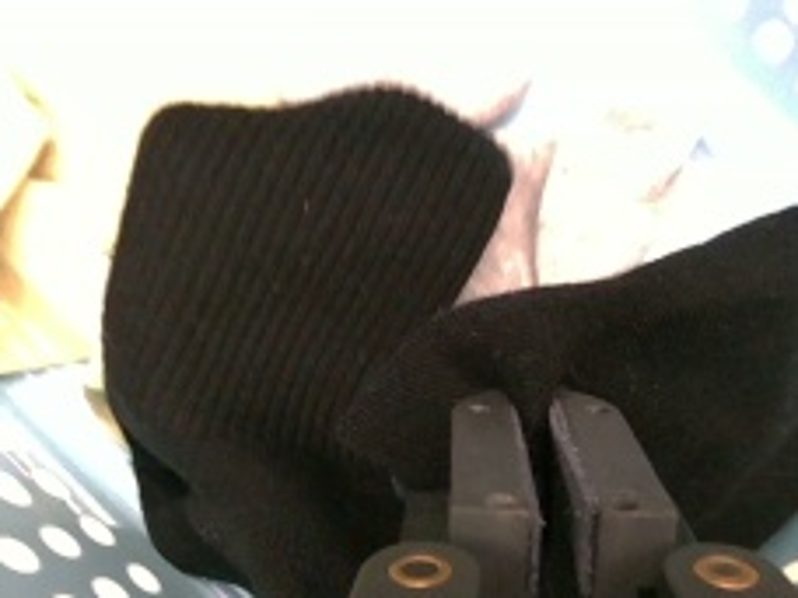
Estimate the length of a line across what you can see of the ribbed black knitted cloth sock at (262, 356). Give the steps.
True span ≈ 11.7 cm
Opposite edges: (194, 570), (348, 90)
Span in pixels = √((348 - 194)² + (570 - 90)²) = 504 px
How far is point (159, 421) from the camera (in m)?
0.16
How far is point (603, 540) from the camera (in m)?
0.08
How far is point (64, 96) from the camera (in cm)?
19.2
